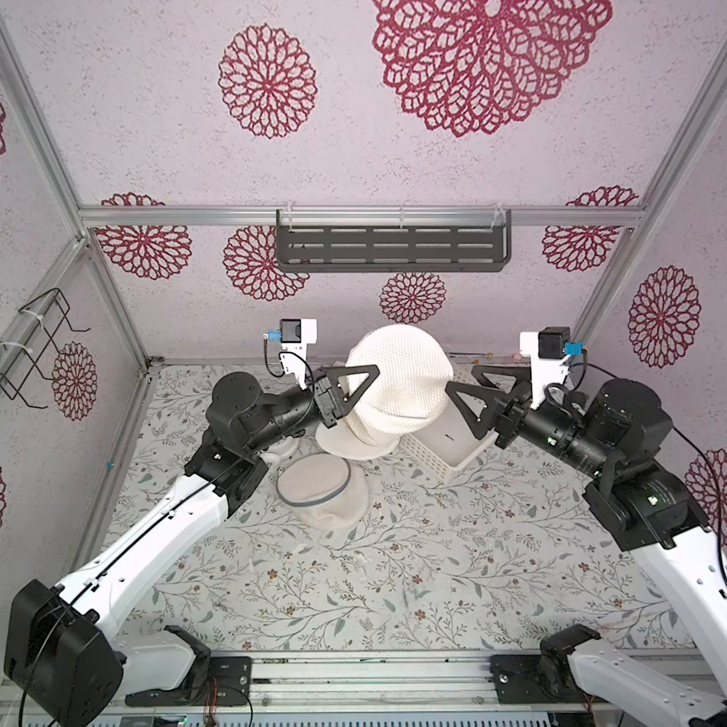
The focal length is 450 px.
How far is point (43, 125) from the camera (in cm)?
81.1
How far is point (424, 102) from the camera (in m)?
0.813
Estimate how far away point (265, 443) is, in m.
0.583
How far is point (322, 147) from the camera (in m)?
0.868
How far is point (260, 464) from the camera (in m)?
0.560
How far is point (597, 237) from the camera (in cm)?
102.8
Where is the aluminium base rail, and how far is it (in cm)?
(421, 684), 76.4 cm
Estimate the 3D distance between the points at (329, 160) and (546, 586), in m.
0.923
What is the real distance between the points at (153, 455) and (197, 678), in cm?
53.1
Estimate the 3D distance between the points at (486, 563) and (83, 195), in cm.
110.1
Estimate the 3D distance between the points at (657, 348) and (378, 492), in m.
0.665
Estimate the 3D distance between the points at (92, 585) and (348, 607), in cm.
52.2
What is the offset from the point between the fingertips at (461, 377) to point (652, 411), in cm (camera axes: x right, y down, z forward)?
14.0, 4.3, -16.7
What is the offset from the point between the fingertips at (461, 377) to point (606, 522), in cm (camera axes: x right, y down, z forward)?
11.3, 15.9, -13.8
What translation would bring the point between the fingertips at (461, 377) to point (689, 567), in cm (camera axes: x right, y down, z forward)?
16.3, 18.9, -18.5
